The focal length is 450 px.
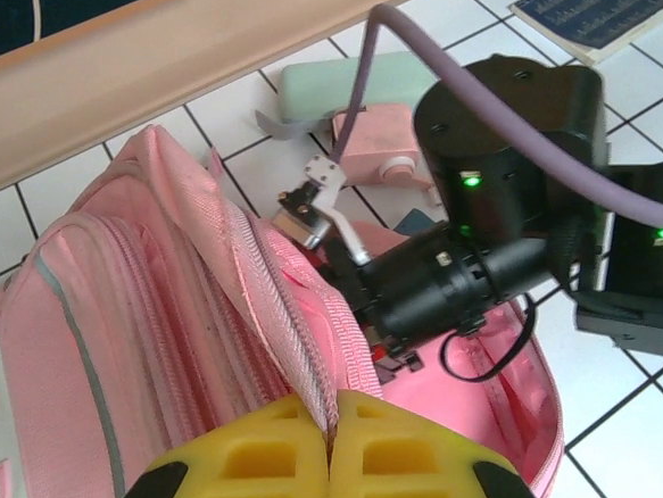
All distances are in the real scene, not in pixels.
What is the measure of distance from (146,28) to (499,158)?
0.429m

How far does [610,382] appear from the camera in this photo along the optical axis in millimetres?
378

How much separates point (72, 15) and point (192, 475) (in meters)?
0.479

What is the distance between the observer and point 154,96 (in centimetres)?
50.9

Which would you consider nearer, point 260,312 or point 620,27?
point 260,312

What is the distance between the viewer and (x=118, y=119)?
0.502 meters

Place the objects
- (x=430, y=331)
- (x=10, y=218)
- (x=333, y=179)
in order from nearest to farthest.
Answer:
(x=430, y=331) → (x=333, y=179) → (x=10, y=218)

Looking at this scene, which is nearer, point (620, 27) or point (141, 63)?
point (141, 63)

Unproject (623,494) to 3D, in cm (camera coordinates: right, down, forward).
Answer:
(22.0, 18.4, 34.2)

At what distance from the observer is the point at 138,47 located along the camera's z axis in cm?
46.4

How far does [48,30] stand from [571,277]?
47.2 centimetres

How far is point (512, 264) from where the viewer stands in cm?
22.4

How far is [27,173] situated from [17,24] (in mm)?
158

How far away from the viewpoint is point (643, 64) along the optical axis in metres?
0.539

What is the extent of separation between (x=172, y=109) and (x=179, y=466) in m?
0.519

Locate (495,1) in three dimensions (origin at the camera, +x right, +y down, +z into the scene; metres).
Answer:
(0.215, -0.325, 0.592)

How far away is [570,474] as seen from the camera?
1.140ft

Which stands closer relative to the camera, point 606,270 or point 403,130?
point 606,270

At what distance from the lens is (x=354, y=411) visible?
8.1cm

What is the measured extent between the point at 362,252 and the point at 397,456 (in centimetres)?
18.0

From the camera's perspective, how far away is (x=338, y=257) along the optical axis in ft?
0.787

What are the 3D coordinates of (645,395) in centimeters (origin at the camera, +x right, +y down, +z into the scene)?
(25.8, 12.0, 37.3)

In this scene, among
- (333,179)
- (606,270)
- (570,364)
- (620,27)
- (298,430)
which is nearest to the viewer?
(298,430)
